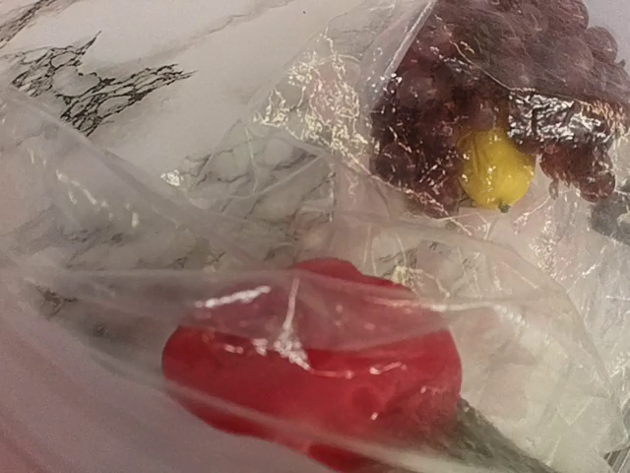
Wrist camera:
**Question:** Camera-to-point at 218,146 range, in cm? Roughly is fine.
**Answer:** 13 cm.

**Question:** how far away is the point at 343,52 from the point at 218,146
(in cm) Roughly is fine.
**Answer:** 9 cm.

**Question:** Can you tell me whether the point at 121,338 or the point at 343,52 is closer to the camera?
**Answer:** The point at 121,338.

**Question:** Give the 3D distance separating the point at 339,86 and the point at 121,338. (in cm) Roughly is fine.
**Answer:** 15 cm.

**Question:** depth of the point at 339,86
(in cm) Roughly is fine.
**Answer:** 15 cm.

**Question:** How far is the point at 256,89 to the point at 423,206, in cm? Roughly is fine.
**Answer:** 9 cm.

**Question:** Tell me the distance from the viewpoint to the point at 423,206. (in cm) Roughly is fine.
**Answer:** 15 cm.

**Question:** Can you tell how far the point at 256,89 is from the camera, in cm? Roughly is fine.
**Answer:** 14 cm.

